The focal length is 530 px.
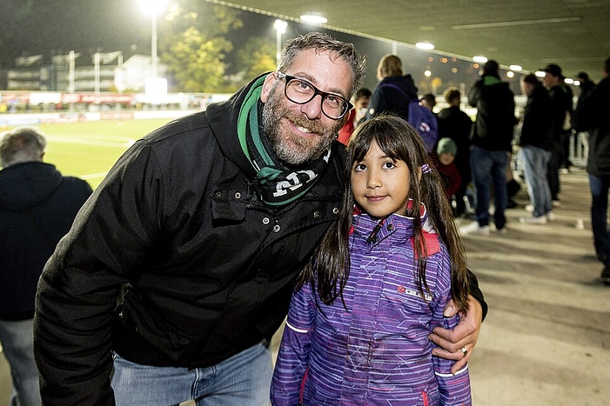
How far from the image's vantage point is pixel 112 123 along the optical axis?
396 centimetres

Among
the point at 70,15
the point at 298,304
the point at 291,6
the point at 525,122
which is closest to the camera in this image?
the point at 298,304

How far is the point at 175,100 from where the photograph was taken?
4.48 metres

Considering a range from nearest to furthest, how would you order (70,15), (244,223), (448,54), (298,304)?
(244,223), (298,304), (70,15), (448,54)

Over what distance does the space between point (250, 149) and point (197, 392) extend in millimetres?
998

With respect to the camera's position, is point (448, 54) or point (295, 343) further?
point (448, 54)

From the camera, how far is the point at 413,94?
5.65 metres

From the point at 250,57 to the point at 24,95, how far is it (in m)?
2.60

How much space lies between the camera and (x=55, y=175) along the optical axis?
3084 mm

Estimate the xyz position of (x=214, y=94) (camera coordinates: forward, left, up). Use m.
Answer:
(4.96, 0.85, 1.02)

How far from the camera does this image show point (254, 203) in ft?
5.85

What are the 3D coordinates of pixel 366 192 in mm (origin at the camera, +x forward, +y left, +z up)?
(2013, -236, 40)

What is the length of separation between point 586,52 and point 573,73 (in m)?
8.92

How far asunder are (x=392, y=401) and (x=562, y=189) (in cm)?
1142

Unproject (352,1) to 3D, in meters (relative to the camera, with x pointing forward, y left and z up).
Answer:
(6.17, -0.56, 2.37)

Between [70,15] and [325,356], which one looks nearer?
[325,356]

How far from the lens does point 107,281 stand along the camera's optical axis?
1643mm

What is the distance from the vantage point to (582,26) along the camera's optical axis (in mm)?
8372

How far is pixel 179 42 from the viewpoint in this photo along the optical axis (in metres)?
4.52

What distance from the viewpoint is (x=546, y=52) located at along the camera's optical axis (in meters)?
12.7

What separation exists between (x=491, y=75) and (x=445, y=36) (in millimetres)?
2317

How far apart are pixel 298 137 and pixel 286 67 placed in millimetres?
269

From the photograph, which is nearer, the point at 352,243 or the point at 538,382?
the point at 352,243
